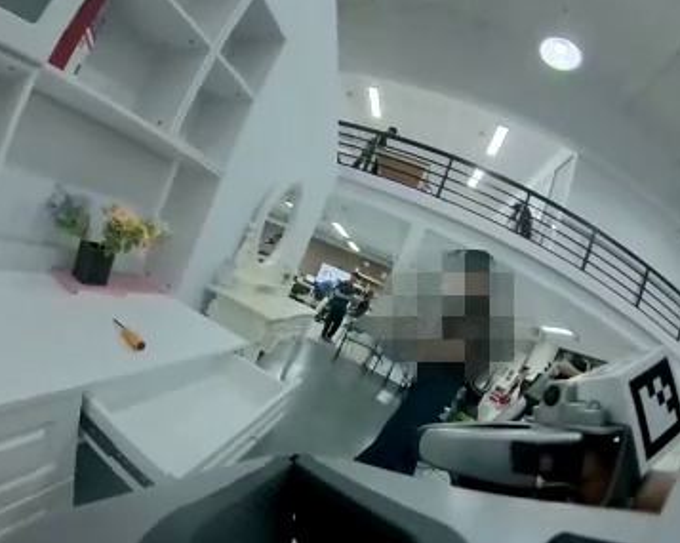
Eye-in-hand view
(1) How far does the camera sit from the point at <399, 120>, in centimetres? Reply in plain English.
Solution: The point at <399, 120> lies at roughly 536.4 cm from the camera.
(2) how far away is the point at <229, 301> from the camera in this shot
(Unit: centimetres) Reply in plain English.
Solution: The depth of the point at <229, 301> is 154.5 cm.
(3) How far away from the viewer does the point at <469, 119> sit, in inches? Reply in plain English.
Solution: Looking through the camera, the point at <469, 119> is about 201.2 in away.
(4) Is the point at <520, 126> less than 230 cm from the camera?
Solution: no
